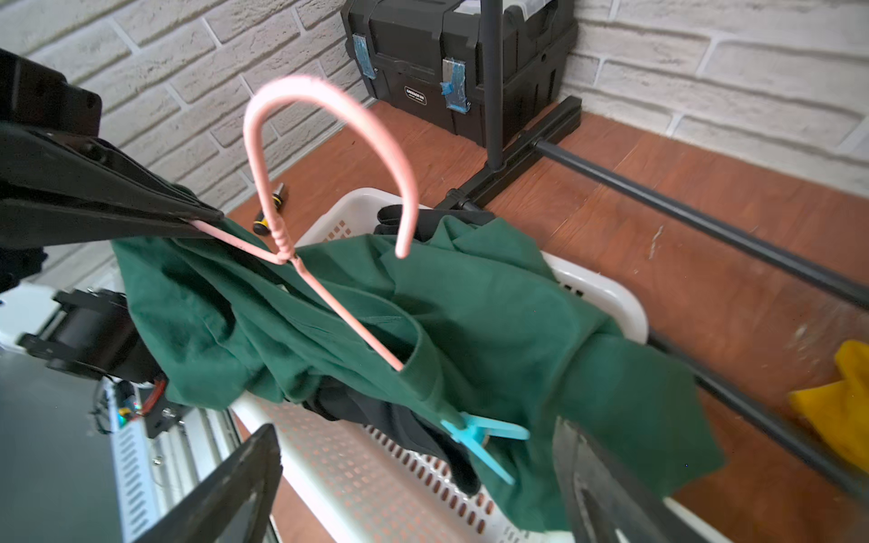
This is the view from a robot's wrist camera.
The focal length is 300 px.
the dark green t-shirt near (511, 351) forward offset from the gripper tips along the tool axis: 12 cm
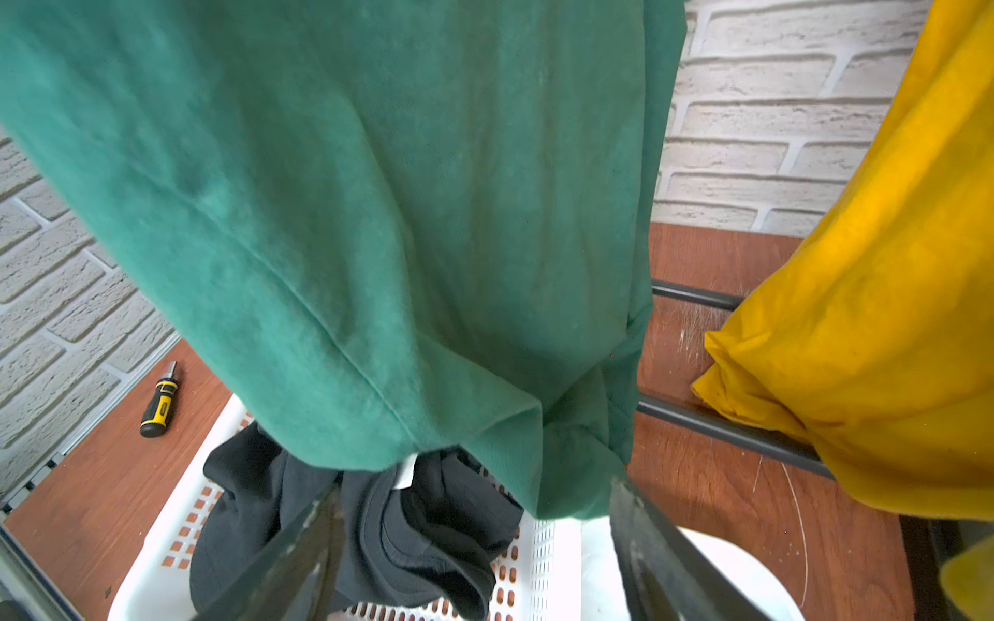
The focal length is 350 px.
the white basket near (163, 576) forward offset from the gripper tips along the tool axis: 10 cm
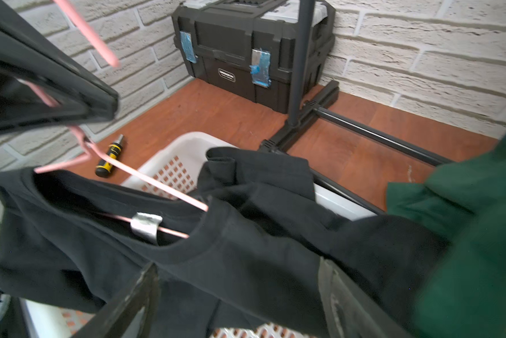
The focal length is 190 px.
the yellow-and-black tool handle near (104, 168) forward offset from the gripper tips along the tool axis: 30 cm
